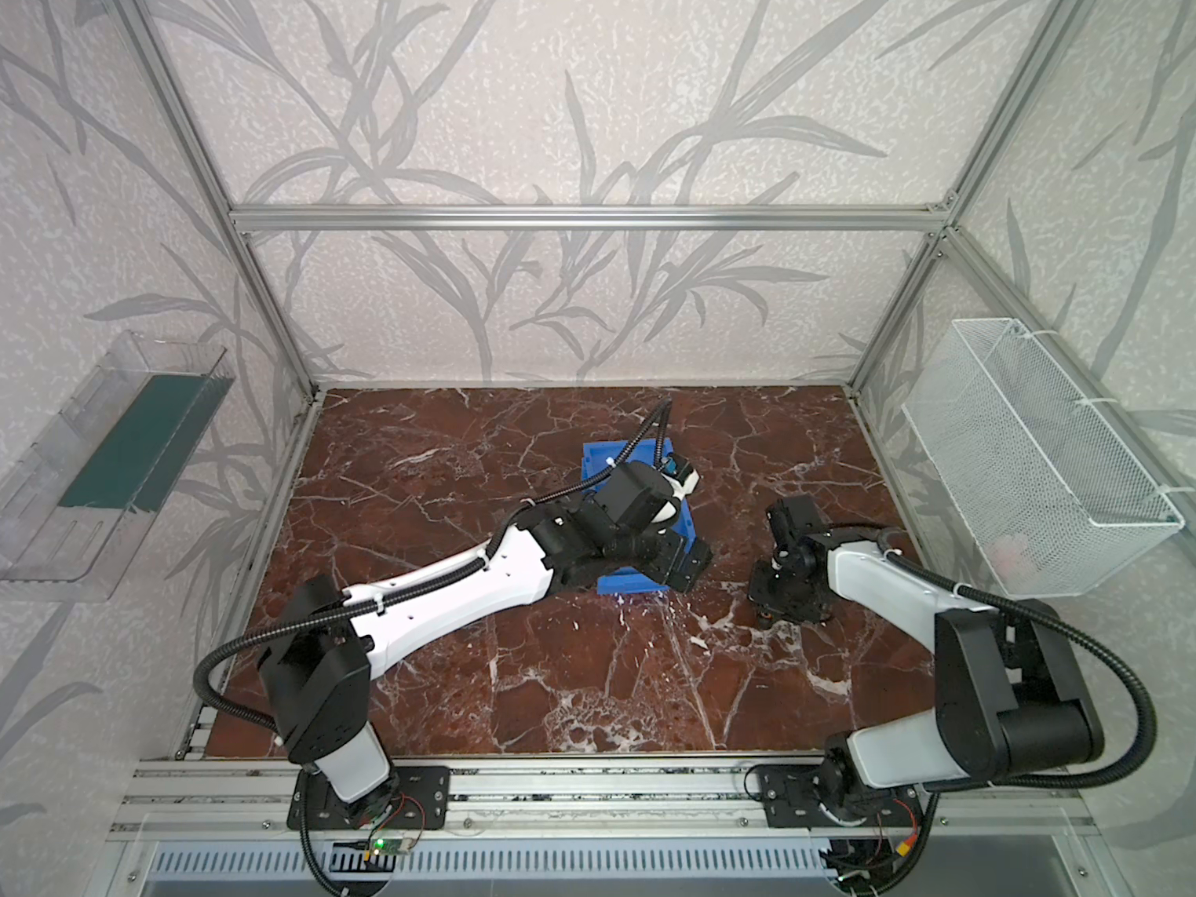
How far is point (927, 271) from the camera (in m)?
1.03
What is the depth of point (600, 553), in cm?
58.0
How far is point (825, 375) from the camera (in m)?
1.28
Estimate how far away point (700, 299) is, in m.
1.12
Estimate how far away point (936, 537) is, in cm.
104.8
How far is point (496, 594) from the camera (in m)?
0.52
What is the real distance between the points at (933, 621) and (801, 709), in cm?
42.5
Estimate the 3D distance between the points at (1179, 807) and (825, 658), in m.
0.38
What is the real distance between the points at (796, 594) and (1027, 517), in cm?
34.9
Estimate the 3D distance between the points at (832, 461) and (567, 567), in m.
0.77
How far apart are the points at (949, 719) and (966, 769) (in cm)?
3.7
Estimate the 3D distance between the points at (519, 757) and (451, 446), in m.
0.57
